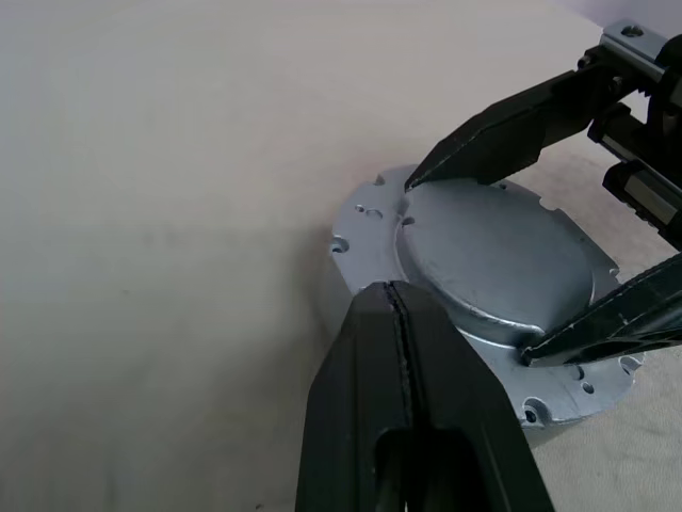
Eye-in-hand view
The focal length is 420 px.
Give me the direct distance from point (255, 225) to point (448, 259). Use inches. Roughly 3.2 inches.
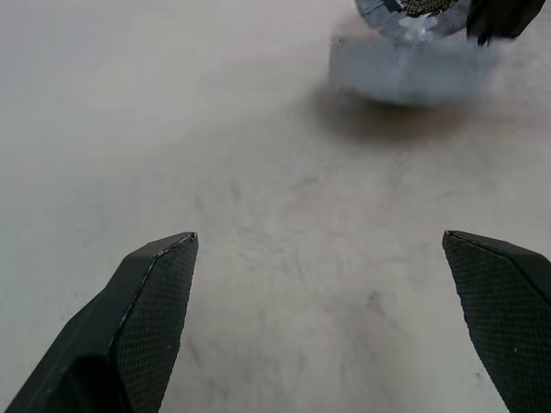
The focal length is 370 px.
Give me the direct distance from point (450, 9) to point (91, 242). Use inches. Roughly 7.8 inches.
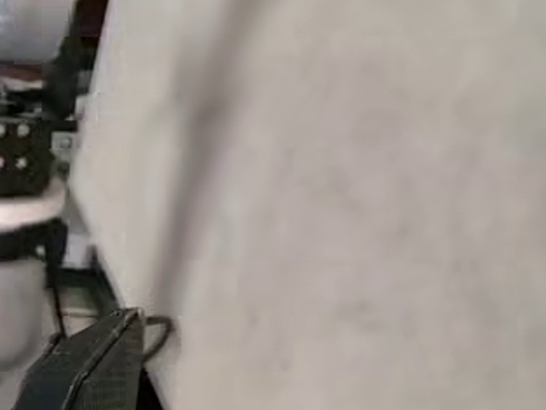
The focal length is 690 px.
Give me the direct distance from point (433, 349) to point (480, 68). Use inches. Roughly 2.8 inches.
